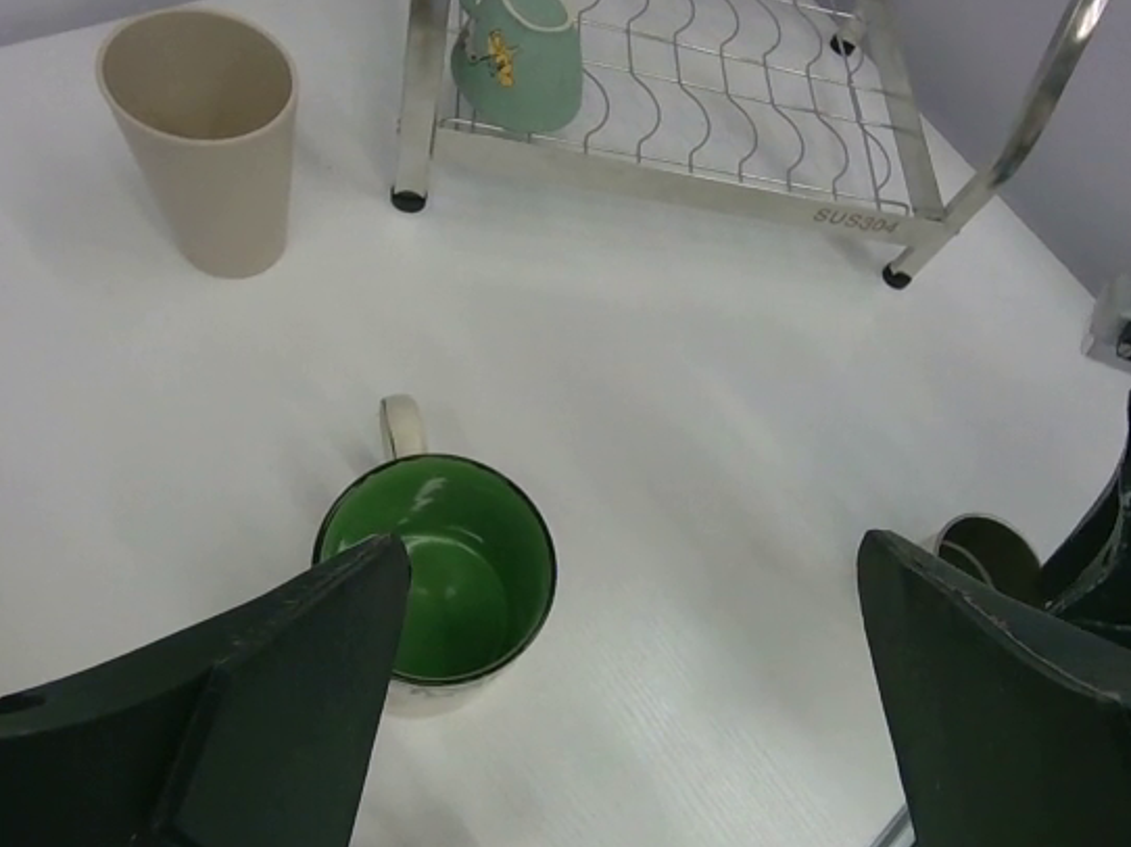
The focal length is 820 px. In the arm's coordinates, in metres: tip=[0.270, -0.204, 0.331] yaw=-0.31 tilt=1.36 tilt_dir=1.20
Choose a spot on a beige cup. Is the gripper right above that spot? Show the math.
Beige cup: pixel (199, 86)
Spot straight below the gripper: (462, 758)
Gap right in the image ≈ -0.181 m
Gap up in the image ≈ 0.315 m
Image right, in the arm's axes = (cos(yaw), sin(yaw)) = (cos(-0.31), sin(-0.31)) = (0.952, -0.305)
Image up, in the arm's axes = (-sin(yaw), cos(yaw)) = (0.305, 0.952)
Move = gap right · image right + gap up · image up = -0.181 · (0.952, -0.305) + 0.315 · (0.305, 0.952) = (-0.076, 0.355) m
New position = tip + move = (0.270, -0.204) + (-0.076, 0.355) = (0.194, 0.151) m
Distance to move = √((-0.076)² + 0.355²) = 0.363 m
Lined up (within 0.02 m)? 0.363 ≥ 0.02, so no
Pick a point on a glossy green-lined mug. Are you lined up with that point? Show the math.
Glossy green-lined mug: pixel (476, 539)
Spot straight below the gripper: (462, 758)
Gap right in the image ≈ -0.006 m
Gap up in the image ≈ 0.107 m
Image right, in the arm's axes = (cos(yaw), sin(yaw)) = (cos(-0.31), sin(-0.31)) = (0.952, -0.305)
Image up, in the arm's axes = (-sin(yaw), cos(yaw)) = (0.305, 0.952)
Move = gap right · image right + gap up · image up = -0.006 · (0.952, -0.305) + 0.107 · (0.305, 0.952) = (0.027, 0.104) m
New position = tip + move = (0.270, -0.204) + (0.027, 0.104) = (0.297, -0.100) m
Distance to move = √(0.027² + 0.104²) = 0.107 m
Lined up (within 0.02 m)? 0.107 ≥ 0.02, so no
